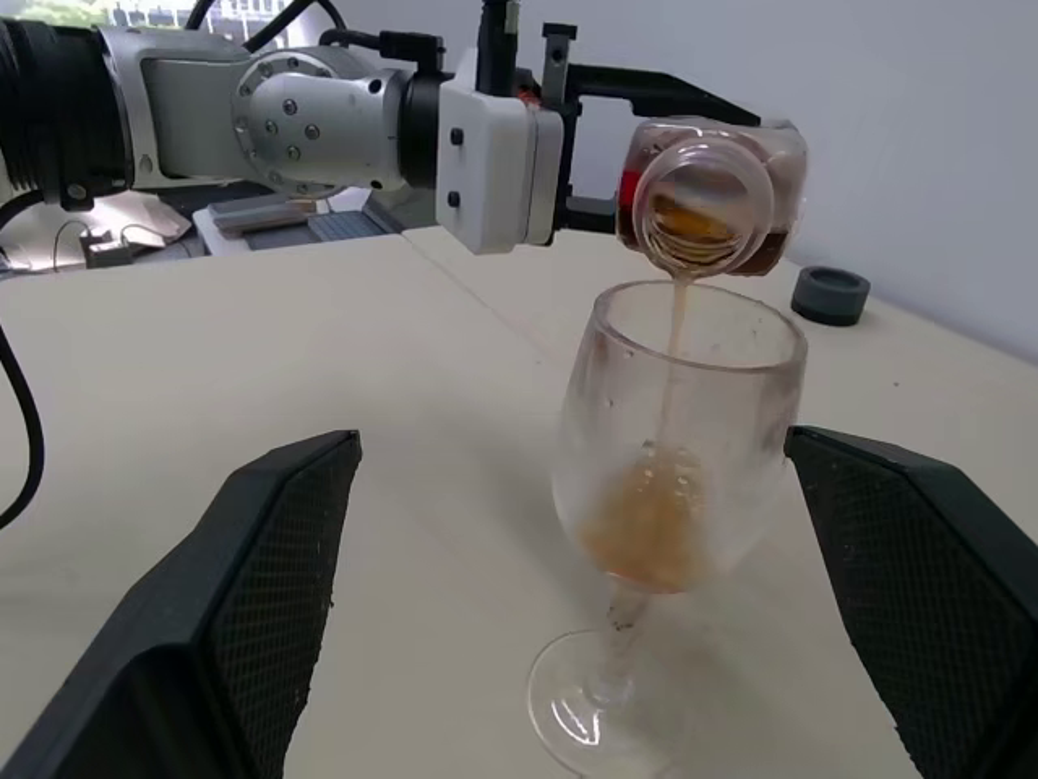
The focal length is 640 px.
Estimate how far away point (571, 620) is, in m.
0.292
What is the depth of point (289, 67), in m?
0.233
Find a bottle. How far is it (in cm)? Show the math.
Pixel: (707, 195)
Opposite edges: (619, 194), (799, 204)
Size in pixels = sqrt((799 - 619)**2 + (204 - 194)**2) = 180 px
Real size ~ 5.1 cm
Distance from the camera = focal length * real size / size in pixels = 640 * 5.1 / 180 = 18.1 cm
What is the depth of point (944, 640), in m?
0.067
